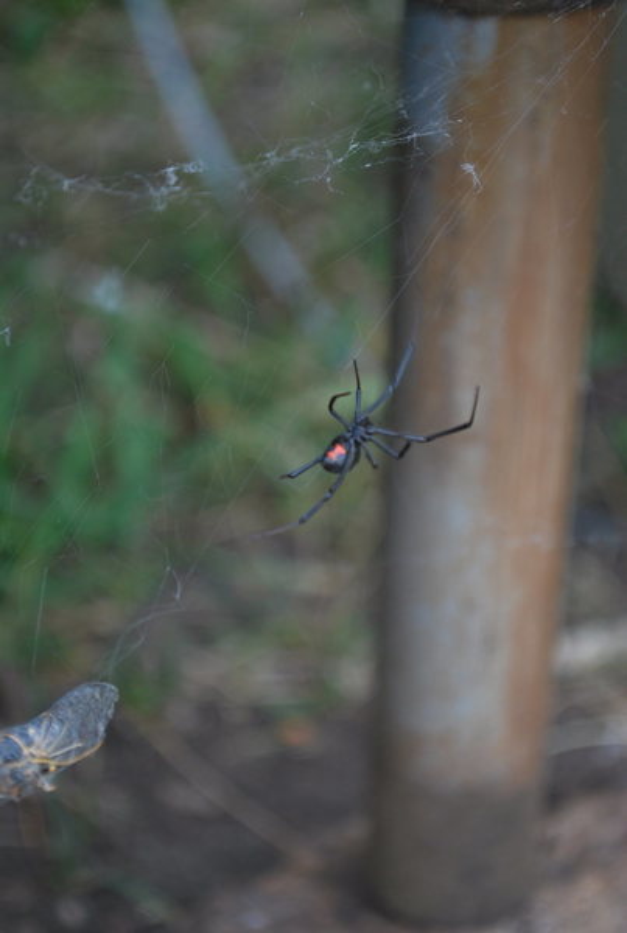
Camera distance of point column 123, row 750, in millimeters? 349mm
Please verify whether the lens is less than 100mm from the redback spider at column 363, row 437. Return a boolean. False
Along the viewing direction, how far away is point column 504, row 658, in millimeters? 277mm
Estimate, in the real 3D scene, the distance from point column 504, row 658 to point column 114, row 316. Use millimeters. 111mm
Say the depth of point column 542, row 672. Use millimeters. 282mm
